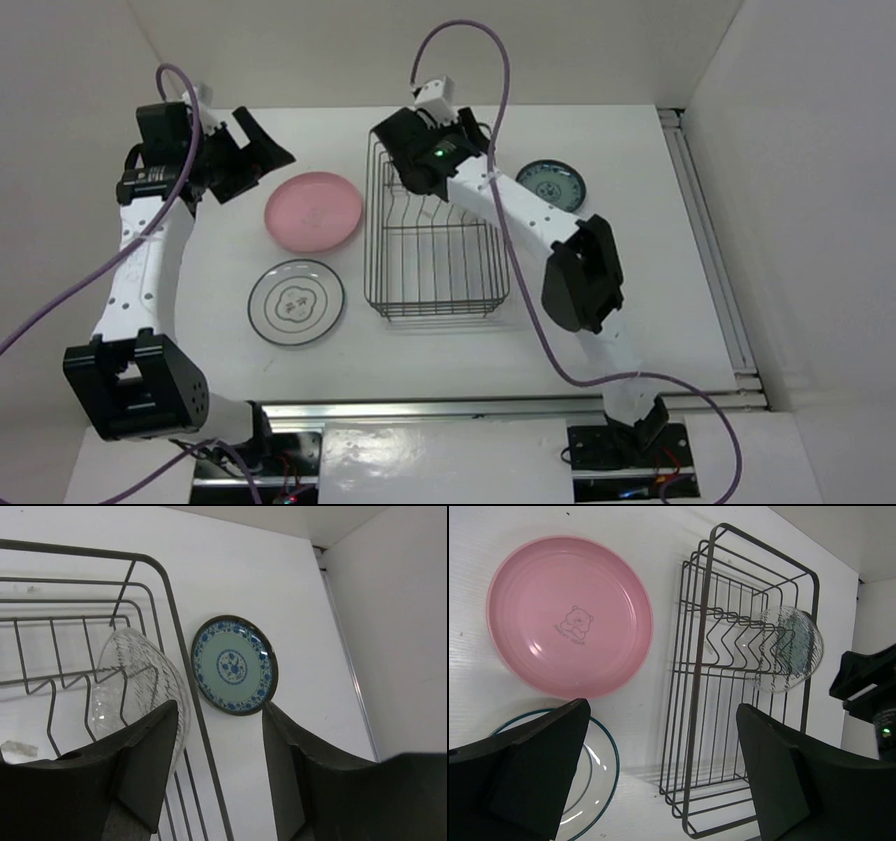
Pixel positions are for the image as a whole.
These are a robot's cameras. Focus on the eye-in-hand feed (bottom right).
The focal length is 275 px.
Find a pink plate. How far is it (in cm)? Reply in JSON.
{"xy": [569, 618], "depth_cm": 34.4}
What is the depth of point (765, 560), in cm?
56.1
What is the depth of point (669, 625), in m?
0.437
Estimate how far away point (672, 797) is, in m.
0.452
